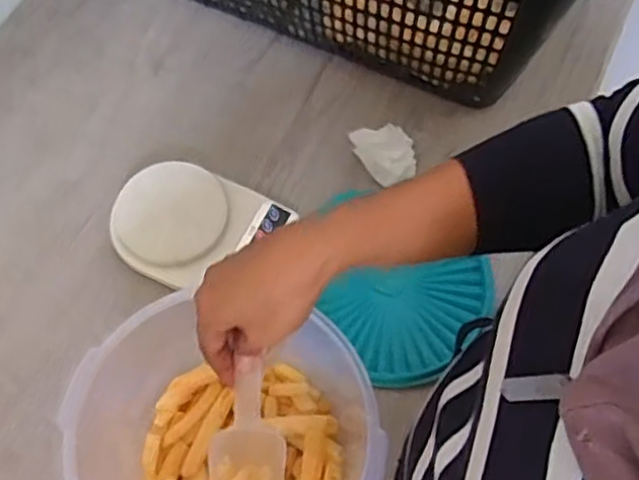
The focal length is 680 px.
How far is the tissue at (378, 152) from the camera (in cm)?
74.9
